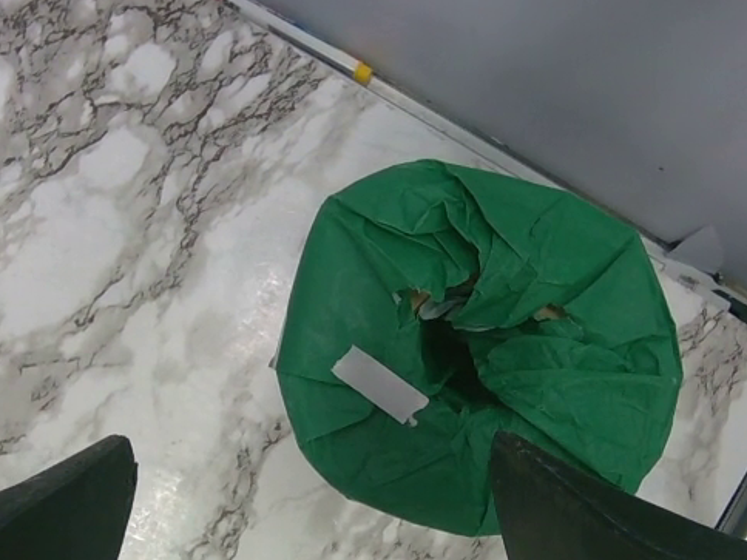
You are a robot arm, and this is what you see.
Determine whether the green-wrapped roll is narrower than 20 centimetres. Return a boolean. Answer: True
